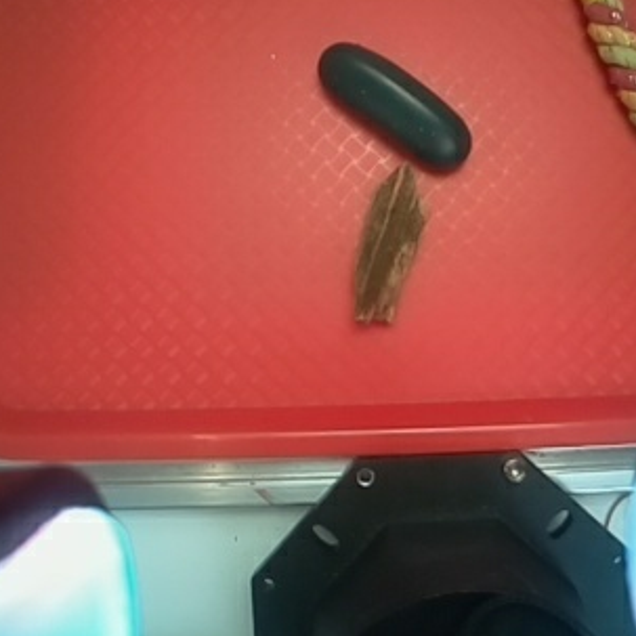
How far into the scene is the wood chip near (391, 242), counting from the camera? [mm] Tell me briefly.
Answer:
The range from the camera to the wood chip near (391, 242) is 282mm.
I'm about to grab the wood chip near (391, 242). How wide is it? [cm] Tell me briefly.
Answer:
Side to side, the width of the wood chip near (391, 242) is about 2.4cm.
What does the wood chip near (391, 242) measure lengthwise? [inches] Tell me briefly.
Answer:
The physical length of the wood chip near (391, 242) comes to roughly 2.7in.
